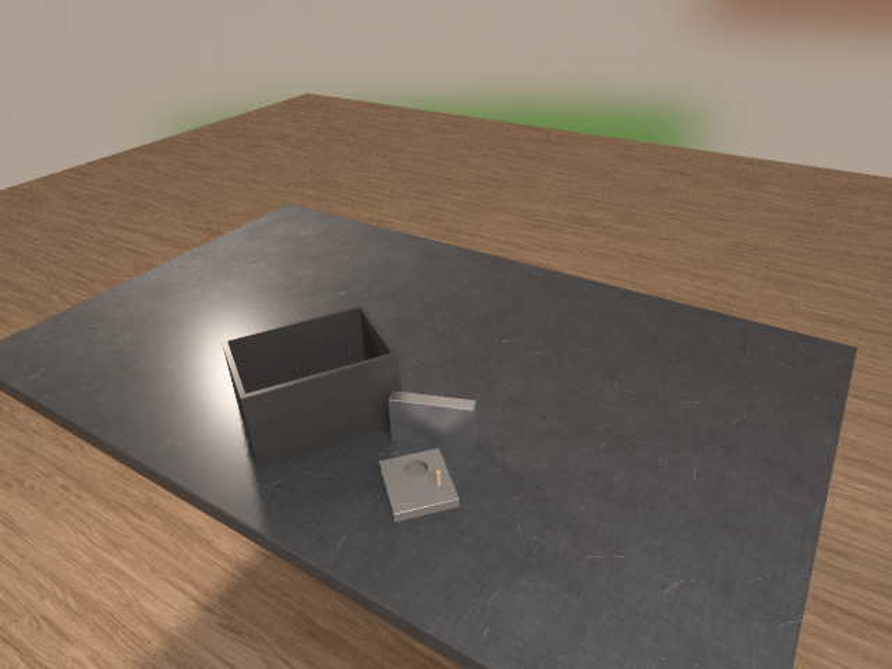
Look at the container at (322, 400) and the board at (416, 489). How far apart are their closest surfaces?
About 7.0 cm.
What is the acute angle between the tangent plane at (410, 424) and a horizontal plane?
About 90°.
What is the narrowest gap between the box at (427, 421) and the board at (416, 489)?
About 1.6 cm.
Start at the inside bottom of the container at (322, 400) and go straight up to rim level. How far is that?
About 11.4 cm.
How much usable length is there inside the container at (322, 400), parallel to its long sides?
About 19.5 cm.
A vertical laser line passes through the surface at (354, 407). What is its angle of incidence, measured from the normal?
About 90°.
